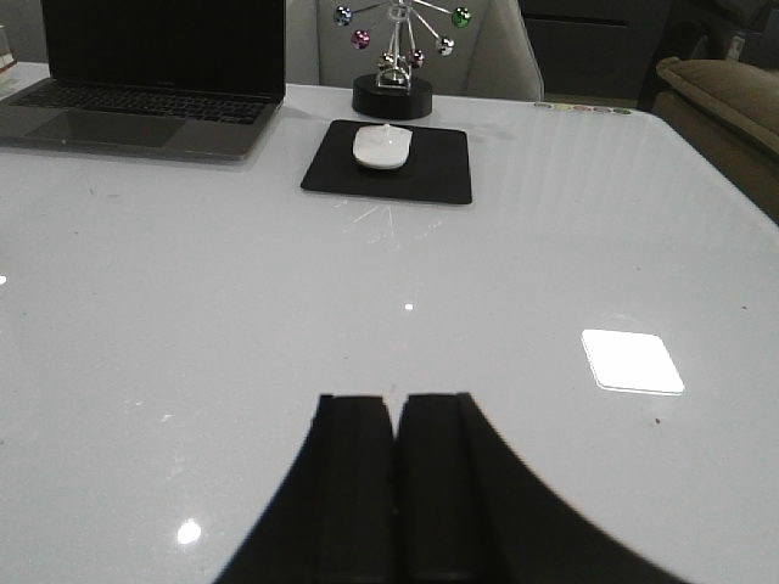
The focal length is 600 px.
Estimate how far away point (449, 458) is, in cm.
9.5
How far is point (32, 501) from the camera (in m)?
0.272
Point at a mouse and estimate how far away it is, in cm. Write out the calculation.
Pixel: (380, 146)
Endpoints: (355, 141), (408, 151)
Span in the image = sqrt((408 - 355)^2 + (151 - 141)^2) = 54 px
Actual span: about 5.7 cm
Depth = focal length * actual span / span in the image = 600 * 5.7 / 54 = 63.3 cm
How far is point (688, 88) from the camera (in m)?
1.432
